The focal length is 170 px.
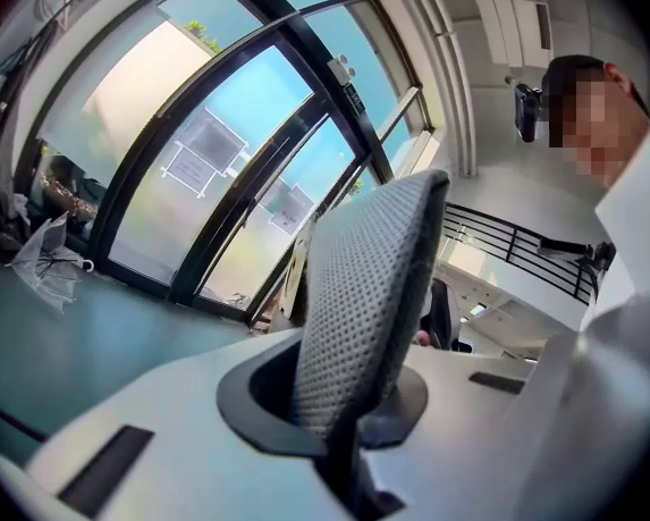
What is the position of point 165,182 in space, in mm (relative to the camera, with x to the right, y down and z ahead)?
(-1114, -529, 841)

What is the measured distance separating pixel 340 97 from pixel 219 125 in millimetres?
1158

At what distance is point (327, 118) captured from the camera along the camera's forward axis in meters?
1.313

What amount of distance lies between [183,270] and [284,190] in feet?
3.605

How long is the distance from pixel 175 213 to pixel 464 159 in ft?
14.866

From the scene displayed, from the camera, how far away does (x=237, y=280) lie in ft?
4.884

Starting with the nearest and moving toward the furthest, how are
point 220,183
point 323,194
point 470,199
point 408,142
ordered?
point 220,183
point 323,194
point 408,142
point 470,199

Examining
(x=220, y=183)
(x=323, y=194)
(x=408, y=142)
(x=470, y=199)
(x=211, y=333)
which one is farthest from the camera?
(x=470, y=199)

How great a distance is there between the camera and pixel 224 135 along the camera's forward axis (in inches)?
36.94

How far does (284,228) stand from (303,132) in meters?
0.897

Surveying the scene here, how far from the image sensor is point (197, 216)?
107.7 cm

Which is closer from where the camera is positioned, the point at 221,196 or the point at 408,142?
the point at 221,196

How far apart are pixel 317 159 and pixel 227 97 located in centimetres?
92.3

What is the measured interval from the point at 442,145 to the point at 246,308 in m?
3.825

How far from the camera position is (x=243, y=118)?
953mm

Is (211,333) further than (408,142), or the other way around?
(408,142)

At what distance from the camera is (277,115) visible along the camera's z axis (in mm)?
1071

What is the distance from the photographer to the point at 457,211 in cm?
272.2

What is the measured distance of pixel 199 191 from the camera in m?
1.010

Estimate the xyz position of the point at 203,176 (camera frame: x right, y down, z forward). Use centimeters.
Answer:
(-87.8, -59.9, 98.6)

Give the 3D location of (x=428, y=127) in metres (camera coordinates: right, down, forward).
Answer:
(1.989, -2.456, 2.426)

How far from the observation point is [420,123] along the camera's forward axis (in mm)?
2287

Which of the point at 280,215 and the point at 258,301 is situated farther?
the point at 258,301
